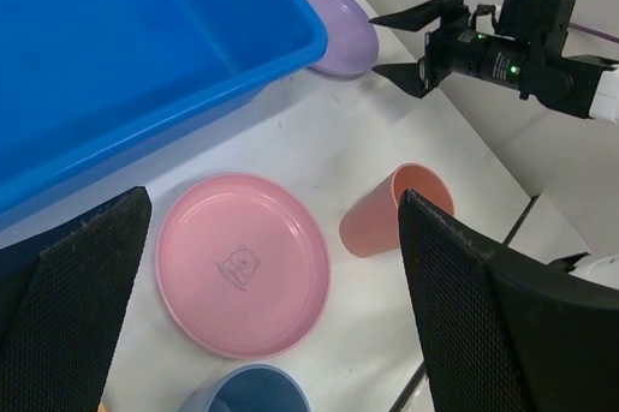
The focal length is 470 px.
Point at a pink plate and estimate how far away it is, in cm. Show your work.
Position in the image: (244, 263)
Opposite edges: (242, 174), (242, 358)
Size in the image = 358 - 174 = 184 px
Actual size: about 19.5 cm
Depth = focal length * actual size / size in the image = 470 * 19.5 / 184 = 49.8 cm
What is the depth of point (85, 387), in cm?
10.6
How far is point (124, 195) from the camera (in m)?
0.134
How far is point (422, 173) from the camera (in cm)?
54.2
